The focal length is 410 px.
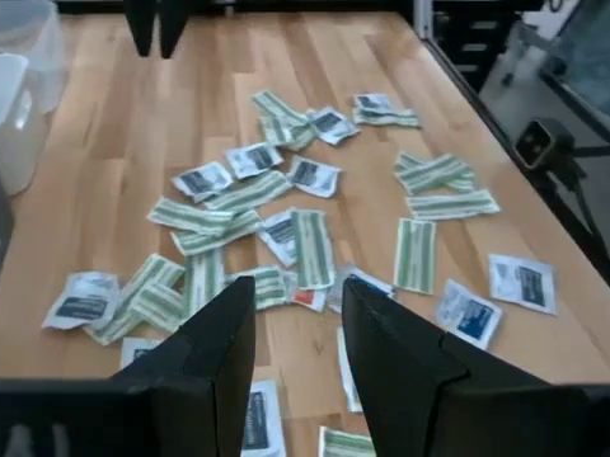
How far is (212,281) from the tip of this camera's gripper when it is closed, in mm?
243

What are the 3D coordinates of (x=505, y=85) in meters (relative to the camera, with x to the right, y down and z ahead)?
(1.156, -0.831, 2.493)

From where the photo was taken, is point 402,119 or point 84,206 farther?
point 402,119

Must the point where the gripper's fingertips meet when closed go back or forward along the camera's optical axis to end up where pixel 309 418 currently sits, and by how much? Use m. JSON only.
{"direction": "forward", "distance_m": 0.175}

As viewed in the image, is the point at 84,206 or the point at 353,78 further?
the point at 353,78

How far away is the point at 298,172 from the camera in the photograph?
44.7 cm

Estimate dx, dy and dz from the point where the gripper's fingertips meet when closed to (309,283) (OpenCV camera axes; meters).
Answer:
(0.003, 0.028, 0.245)

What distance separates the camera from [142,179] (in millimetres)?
417

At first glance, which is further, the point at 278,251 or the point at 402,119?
the point at 402,119

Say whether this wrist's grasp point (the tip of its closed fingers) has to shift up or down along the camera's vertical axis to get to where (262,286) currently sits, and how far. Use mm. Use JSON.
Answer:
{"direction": "down", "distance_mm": 29}

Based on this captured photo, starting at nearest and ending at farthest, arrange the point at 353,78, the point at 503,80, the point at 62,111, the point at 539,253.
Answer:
the point at 539,253, the point at 62,111, the point at 353,78, the point at 503,80

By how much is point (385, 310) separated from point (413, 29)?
74.7 cm

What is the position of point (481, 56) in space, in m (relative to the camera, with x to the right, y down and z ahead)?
(0.351, -0.346, 0.857)

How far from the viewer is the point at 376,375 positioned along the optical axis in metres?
0.08

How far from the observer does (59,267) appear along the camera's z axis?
1.105ft

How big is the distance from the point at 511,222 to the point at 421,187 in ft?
0.31

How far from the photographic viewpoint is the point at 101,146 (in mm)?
445

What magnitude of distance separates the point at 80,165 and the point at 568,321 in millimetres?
488

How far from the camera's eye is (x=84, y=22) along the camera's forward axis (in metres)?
0.63

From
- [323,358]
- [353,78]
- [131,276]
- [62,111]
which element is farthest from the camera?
[353,78]

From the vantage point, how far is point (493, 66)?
88.1 centimetres

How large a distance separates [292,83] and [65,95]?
0.981ft

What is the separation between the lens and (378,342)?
0.272 ft

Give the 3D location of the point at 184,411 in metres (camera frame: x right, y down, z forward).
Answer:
(-0.012, 0.019, 0.040)

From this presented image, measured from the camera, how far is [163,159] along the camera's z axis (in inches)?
17.36

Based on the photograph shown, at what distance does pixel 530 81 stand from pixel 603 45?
1.154ft

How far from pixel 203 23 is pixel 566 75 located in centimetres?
261.6
